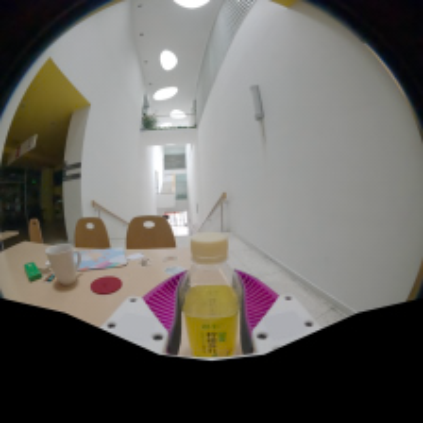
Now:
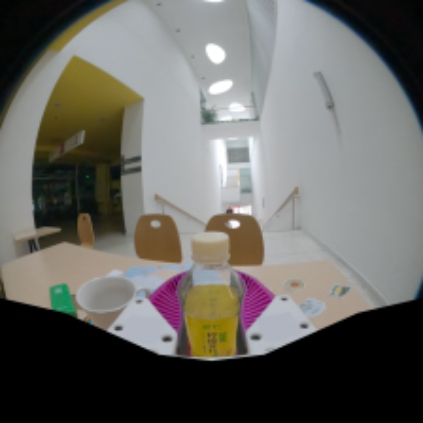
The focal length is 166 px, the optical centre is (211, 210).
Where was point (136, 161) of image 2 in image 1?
[77, 167]
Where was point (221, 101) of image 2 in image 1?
[164, 107]
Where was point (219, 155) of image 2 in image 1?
[156, 162]
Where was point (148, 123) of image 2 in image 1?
[91, 129]
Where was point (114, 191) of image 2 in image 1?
[56, 197]
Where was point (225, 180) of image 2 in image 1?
[161, 186]
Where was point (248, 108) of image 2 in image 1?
[188, 116]
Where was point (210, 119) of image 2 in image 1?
[150, 125]
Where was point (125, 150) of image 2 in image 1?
[68, 155]
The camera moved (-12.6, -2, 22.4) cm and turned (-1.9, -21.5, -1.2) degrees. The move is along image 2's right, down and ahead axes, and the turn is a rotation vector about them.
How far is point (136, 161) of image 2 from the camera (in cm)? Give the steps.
Match in image 1: (77, 167)
Lens distortion: too large to triangulate
Estimated depth ≈ 325.5 cm
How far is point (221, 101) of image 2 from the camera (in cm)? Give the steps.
Match in image 1: (164, 107)
Lens distortion: too large to triangulate
Estimated depth ≈ 622.8 cm
